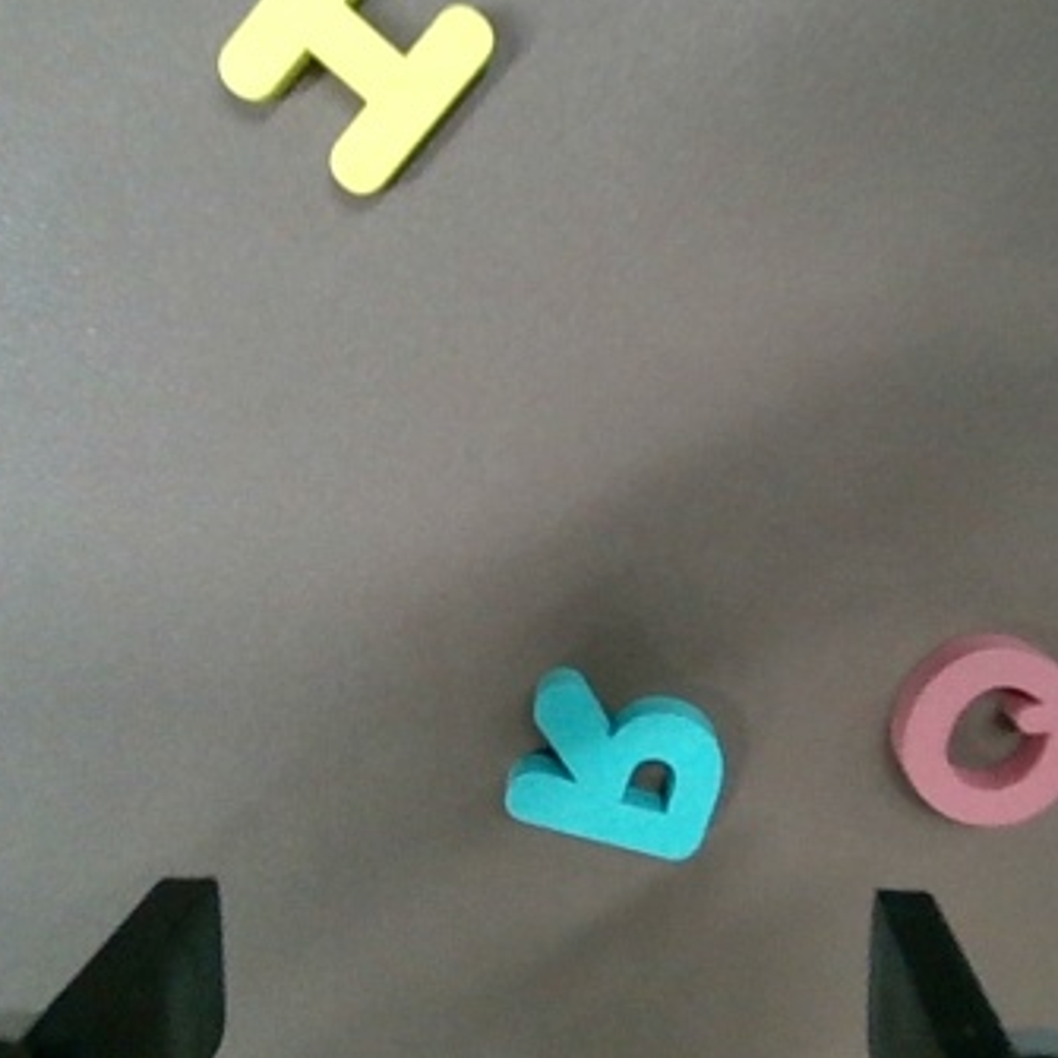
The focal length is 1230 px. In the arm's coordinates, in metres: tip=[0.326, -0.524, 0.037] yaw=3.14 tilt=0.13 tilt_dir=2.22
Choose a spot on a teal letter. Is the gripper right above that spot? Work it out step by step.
Teal letter: at (623, 769)
Going straight down, the gripper lands at: (541, 825)
Error right in the picture ≈ 0.014 m
Error up in the picture ≈ 0.010 m
Picture right, in the arm's axes = (cos(yaw), sin(yaw)) = (cos(3.14), sin(3.14)) = (-1.000, 0.002)
Picture up, in the arm's axes = (-sin(yaw), cos(yaw)) = (-0.002, -1.000)
Move = error right × picture right + error up × picture up = 0.014 × (-1.000, 0.002) + 0.010 × (-0.002, -1.000) = (-0.014, -0.010) m
New position = tip + move = (0.326, -0.524) + (-0.014, -0.010) = (0.312, -0.534) m
Length of the move = √((-0.014)² + (-0.010)²) = 0.017 m
Lined up (within 0.02 m)? 0.017 < 0.02, so yes
